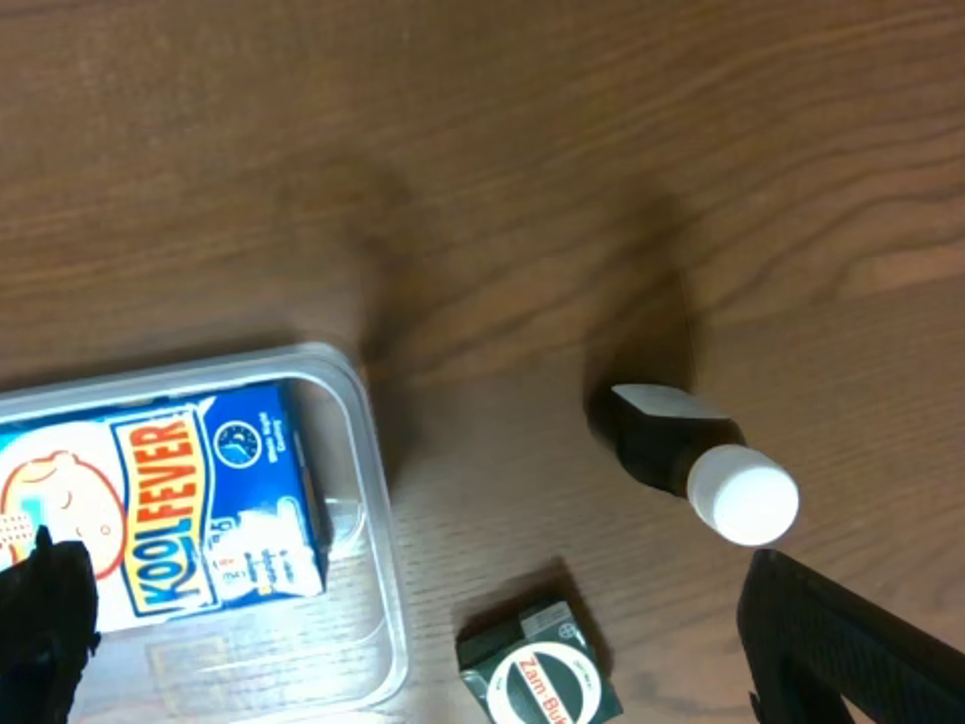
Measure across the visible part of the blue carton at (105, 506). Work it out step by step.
Actual span ≈ 10.5 cm
Opposite edges: (90, 410), (125, 627)
Span in pixels = √((125 - 90)² + (627 - 410)²) = 220 px
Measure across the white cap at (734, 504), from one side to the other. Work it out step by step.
Actual span ≈ 3.0 cm
Opposite edges: (715, 530), (768, 459)
Span in pixels = √((768 - 715)² + (530 - 459)²) = 89 px
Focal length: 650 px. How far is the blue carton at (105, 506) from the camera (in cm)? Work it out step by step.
Depth = focal length × actual span / span in pixels = 650 × 10.5 / 220 = 31.0 cm
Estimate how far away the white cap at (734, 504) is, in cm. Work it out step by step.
Depth = focal length × actual span / span in pixels = 650 × 3.0 / 89 = 21.9 cm
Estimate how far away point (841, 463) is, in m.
0.334
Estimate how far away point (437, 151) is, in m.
0.301
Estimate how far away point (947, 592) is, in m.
0.348
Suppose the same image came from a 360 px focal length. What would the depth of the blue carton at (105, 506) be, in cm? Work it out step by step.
Depth = focal length × actual span / span in pixels = 360 × 10.5 / 220 = 17.2 cm
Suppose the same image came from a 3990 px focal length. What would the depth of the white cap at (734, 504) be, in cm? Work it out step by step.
Depth = focal length × actual span / span in pixels = 3990 × 3.0 / 89 = 134.5 cm
